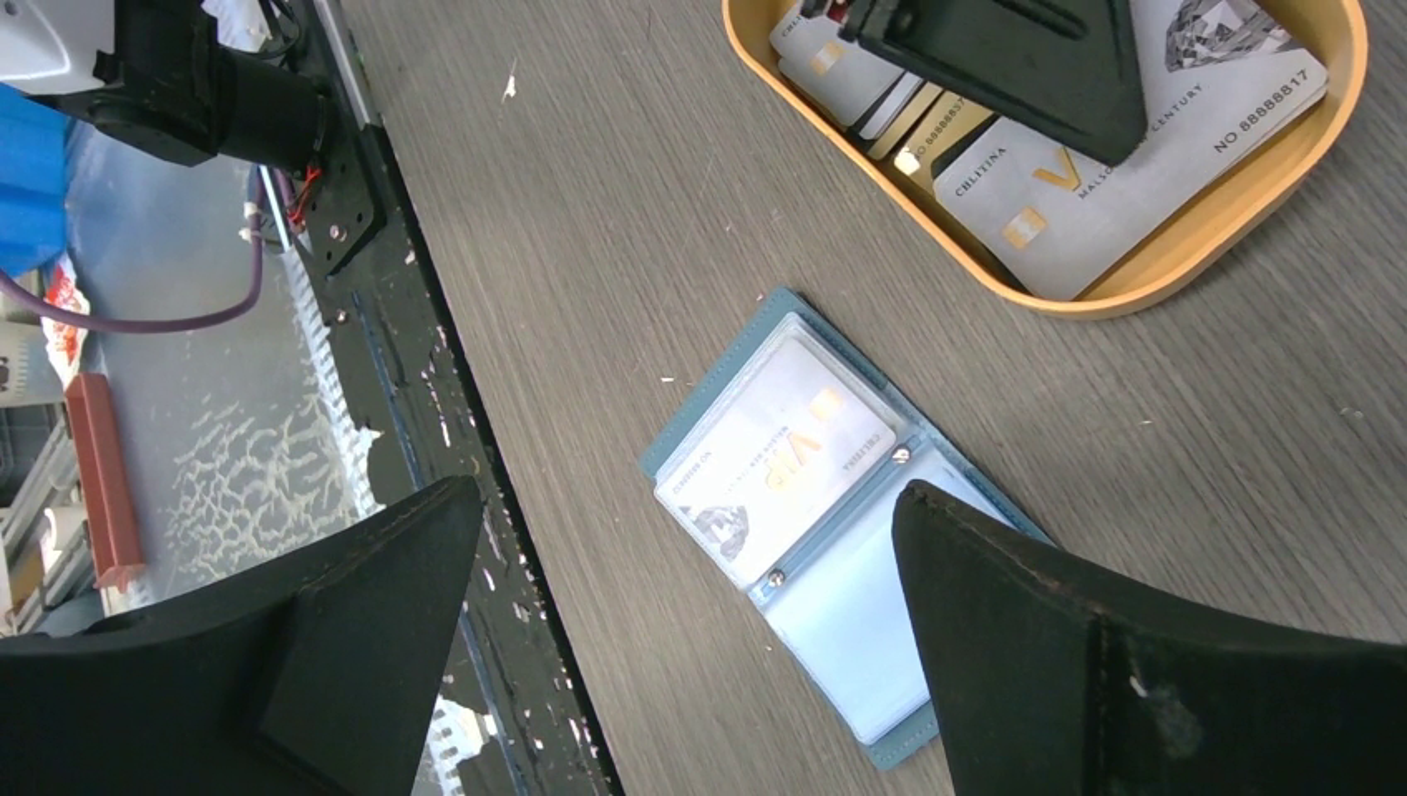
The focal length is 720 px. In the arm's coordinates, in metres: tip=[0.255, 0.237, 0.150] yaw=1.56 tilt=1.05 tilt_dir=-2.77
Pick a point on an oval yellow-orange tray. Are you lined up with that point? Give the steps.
Oval yellow-orange tray: at (1243, 198)
Where the gripper would land if lowered straight down: (877, 475)
Error right in the image ≈ 0.108 m
Error up in the image ≈ 0.078 m
Image right, in the arm's axes = (cos(yaw), sin(yaw)) = (cos(1.56), sin(1.56)) = (0.011, 1.000)
Image up, in the arm's axes = (-sin(yaw), cos(yaw)) = (-1.000, 0.011)
Move = error right × image right + error up × image up = 0.108 × (0.011, 1.000) + 0.078 × (-1.000, 0.011) = (-0.077, 0.109) m
Goal = tip + move = (0.255, 0.237) + (-0.077, 0.109) = (0.178, 0.346) m
Distance to move = √((-0.077)² + 0.109²) = 0.133 m
Lined up (within 0.02 m)? 0.133 ≥ 0.02, so no
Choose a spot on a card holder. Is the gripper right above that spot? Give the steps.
Card holder: at (823, 589)
Where the gripper would land if lowered straight down: (877, 475)
Error right in the image ≈ -0.023 m
Error up in the image ≈ -0.043 m
Image right, in the arm's axes = (cos(yaw), sin(yaw)) = (cos(1.56), sin(1.56)) = (0.011, 1.000)
Image up, in the arm's axes = (-sin(yaw), cos(yaw)) = (-1.000, 0.011)
Move = error right × image right + error up × image up = -0.023 × (0.011, 1.000) + (-0.043) × (-1.000, 0.011) = (0.043, -0.023) m
Goal = tip + move = (0.255, 0.237) + (0.043, -0.023) = (0.298, 0.214) m
Distance to move = √(0.043² + (-0.023)²) = 0.049 m
Lined up (within 0.02 m)? 0.049 ≥ 0.02, so no
